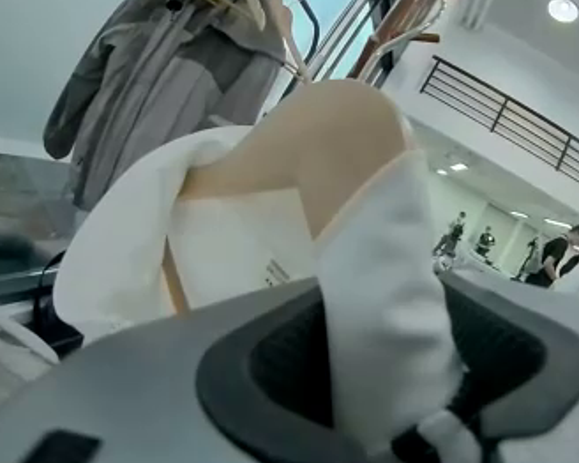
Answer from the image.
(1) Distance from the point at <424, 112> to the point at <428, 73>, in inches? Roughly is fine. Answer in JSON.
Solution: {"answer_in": 31}
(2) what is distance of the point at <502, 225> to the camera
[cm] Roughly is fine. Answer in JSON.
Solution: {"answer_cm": 479}
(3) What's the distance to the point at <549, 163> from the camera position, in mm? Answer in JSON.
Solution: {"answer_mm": 3171}
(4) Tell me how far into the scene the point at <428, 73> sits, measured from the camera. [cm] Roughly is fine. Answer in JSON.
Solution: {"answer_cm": 369}
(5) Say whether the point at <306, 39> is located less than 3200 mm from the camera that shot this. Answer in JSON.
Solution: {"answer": true}
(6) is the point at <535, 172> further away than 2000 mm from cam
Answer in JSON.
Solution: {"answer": true}
